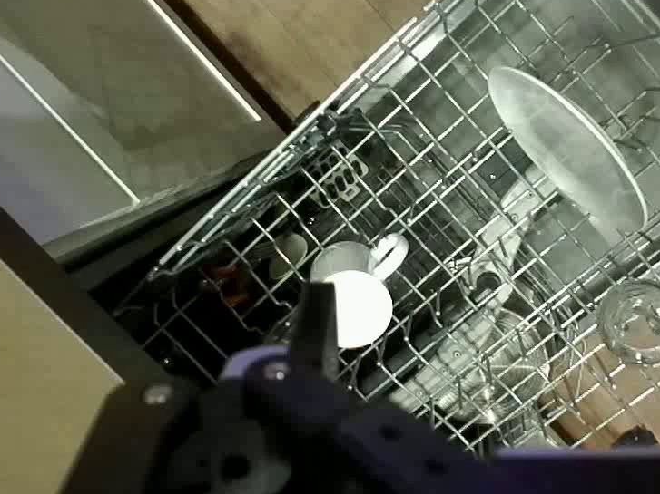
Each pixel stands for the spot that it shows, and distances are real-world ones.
[INFO] Distance (the spot at pixel (15, 197), the spot at pixel (66, 293)): 10.5 cm
[INFO] 3D dist the spot at pixel (44, 62) to the spot at pixel (556, 123): 51.8 cm
[INFO] the spot at pixel (15, 197) vs the spot at pixel (40, 95) farther: the spot at pixel (40, 95)
[INFO] sensor-to-spot at pixel (253, 93) distance: 134.8 cm
[INFO] the spot at pixel (66, 293) depth: 47.4 cm
[INFO] which farther the spot at pixel (44, 62) vs the spot at pixel (556, 123): the spot at pixel (44, 62)
